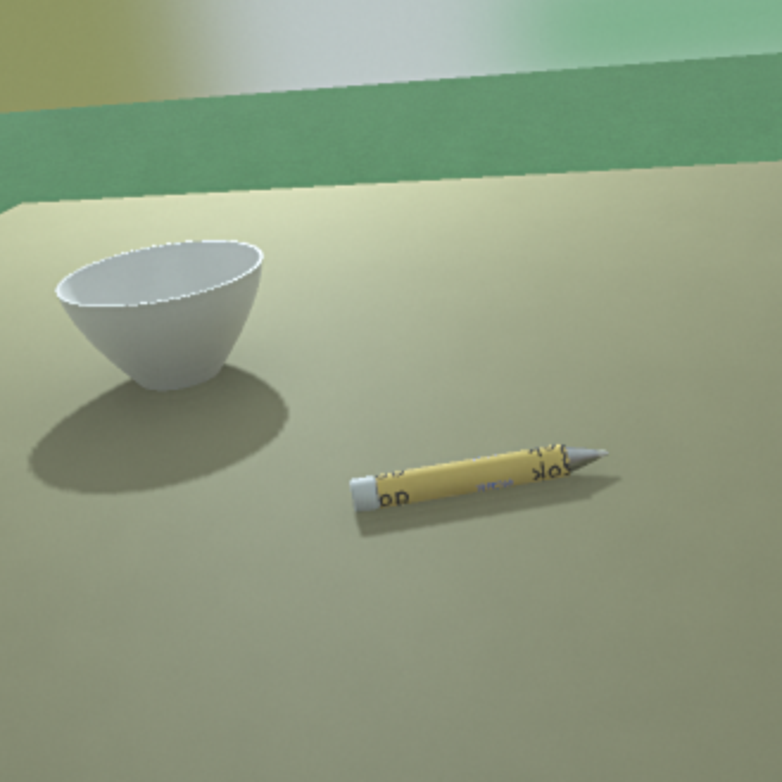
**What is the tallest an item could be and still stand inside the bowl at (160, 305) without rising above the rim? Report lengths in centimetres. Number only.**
4.9

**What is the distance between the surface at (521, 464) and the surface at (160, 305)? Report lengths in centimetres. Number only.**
20.4

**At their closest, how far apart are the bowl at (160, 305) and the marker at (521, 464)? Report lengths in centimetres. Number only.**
15.0

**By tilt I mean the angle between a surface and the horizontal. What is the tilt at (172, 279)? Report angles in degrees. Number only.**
65

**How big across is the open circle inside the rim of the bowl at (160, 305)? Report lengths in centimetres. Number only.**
10.2

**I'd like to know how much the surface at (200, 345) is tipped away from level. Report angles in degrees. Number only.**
59

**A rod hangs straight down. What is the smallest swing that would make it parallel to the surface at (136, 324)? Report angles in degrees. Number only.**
19

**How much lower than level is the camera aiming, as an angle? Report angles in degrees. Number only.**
22

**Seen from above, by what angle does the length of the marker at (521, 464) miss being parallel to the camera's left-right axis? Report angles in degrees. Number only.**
6

